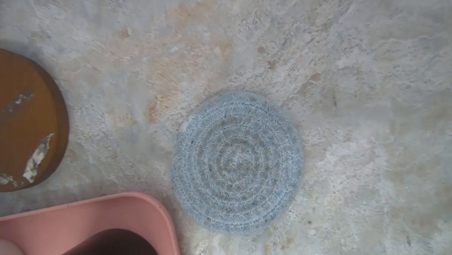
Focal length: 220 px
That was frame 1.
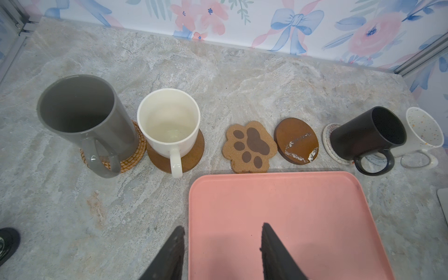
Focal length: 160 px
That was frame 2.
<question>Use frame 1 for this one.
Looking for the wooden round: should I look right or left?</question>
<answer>Left.</answer>
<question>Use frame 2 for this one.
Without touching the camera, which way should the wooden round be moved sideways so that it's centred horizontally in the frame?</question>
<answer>Left.</answer>
